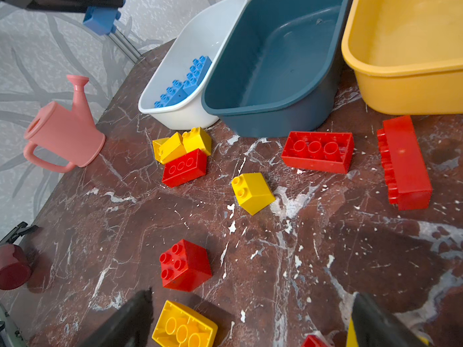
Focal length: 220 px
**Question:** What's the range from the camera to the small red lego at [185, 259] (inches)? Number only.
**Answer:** 8.5

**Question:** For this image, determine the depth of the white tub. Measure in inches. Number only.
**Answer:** 18.6

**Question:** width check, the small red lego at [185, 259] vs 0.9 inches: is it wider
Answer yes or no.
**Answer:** yes

